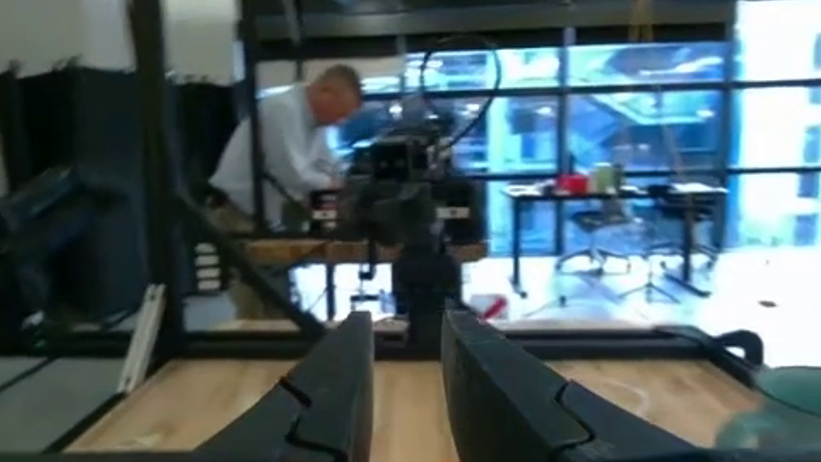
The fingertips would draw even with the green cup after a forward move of 8.5 inches.
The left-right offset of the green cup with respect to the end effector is 11.2 inches to the right.
